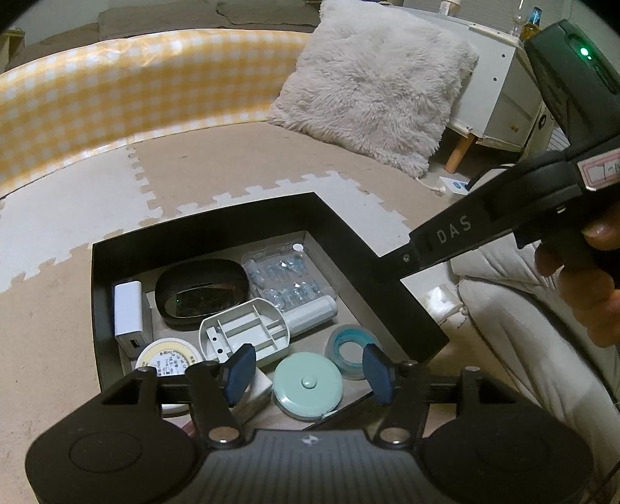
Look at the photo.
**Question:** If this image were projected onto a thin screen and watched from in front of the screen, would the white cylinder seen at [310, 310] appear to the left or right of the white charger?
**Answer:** right

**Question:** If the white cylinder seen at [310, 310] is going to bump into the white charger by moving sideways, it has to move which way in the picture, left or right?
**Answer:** left

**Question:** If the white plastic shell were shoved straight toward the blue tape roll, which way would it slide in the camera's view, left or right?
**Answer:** right

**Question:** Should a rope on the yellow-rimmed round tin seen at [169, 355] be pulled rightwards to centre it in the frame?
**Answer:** yes

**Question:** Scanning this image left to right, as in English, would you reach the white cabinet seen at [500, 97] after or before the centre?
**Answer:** after

